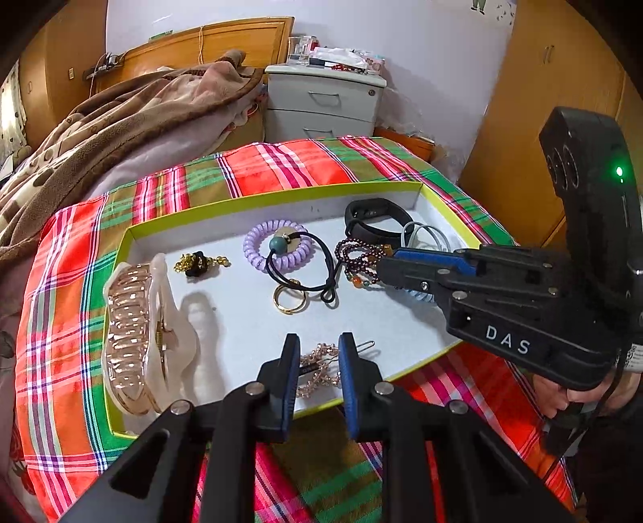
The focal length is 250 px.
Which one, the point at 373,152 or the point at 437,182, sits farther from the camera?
the point at 373,152

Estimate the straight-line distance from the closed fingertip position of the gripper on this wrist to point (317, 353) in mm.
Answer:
13

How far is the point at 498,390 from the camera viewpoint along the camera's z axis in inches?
5.36

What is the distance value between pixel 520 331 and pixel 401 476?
0.066 m

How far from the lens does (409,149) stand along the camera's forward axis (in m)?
0.977

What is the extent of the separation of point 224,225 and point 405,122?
1.088m

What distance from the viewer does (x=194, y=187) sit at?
221mm

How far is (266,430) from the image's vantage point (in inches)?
2.52

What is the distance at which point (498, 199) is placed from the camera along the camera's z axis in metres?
0.809

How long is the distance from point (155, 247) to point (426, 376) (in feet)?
0.730

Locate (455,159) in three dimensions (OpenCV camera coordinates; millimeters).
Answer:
(773, -662, 1127)

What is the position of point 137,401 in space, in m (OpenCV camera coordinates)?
(-0.080, 0.055, 0.077)

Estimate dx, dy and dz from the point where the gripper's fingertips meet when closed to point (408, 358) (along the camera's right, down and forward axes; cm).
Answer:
(5.9, 1.7, 1.5)

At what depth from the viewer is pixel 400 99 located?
2.718 feet

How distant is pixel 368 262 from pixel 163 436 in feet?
0.548

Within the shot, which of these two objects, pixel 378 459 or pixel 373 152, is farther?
pixel 373 152

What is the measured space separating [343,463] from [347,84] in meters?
0.892

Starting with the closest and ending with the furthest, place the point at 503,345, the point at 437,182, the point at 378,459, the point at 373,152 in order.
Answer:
1. the point at 503,345
2. the point at 378,459
3. the point at 437,182
4. the point at 373,152

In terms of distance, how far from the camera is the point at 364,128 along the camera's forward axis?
0.739 meters

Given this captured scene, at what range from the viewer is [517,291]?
0.083 metres

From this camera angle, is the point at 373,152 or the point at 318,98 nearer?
the point at 373,152

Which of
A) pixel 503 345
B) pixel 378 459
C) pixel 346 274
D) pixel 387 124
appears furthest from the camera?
pixel 387 124

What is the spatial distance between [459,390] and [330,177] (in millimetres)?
241

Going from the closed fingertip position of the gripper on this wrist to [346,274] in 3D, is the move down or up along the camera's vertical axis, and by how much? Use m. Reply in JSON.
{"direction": "up", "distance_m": 0.036}

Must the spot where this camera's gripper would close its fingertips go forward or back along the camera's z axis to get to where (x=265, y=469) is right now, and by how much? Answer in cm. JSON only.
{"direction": "back", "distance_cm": 3.2}

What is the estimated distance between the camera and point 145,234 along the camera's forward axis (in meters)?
0.158

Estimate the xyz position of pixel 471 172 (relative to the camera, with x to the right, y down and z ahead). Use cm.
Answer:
(82.3, -56.1, 105.5)
